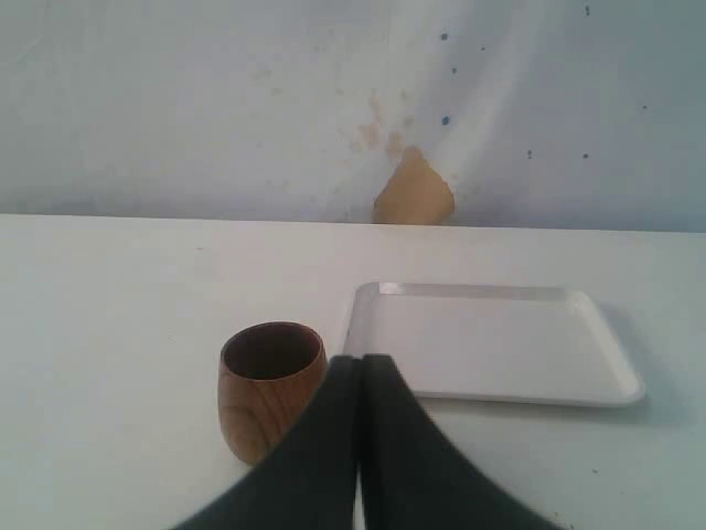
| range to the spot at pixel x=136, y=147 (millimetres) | 766 |
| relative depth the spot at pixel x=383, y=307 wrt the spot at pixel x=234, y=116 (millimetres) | -194 |
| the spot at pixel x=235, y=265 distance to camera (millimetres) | 629 |
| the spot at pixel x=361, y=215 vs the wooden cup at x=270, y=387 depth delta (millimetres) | 458 |
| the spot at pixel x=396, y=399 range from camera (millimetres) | 94 |
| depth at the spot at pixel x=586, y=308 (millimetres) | 528 |
